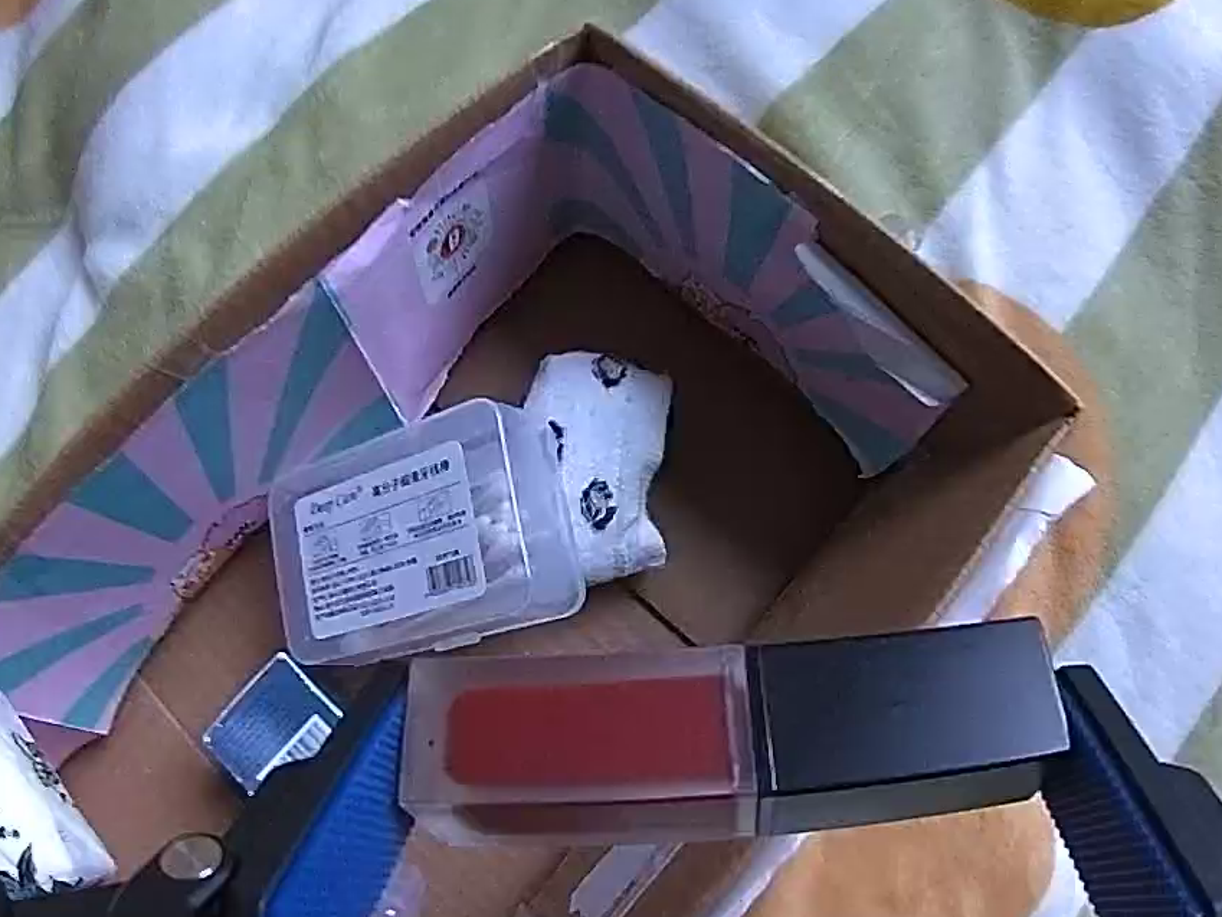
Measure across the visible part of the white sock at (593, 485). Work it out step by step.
Real span: about 6.8 cm
Endpoints: (590, 586), (599, 353)
Span in pixels = sqrt((599 - 590)^2 + (586 - 353)^2) = 233 px
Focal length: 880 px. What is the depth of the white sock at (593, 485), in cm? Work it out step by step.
Distance = focal length * real span / span in pixels = 880 * 6.8 / 233 = 25.7 cm
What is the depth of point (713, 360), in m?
0.293
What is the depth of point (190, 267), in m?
0.272
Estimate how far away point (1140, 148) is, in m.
0.327
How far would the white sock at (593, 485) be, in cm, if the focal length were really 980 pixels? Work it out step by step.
Distance = focal length * real span / span in pixels = 980 * 6.8 / 233 = 28.6 cm
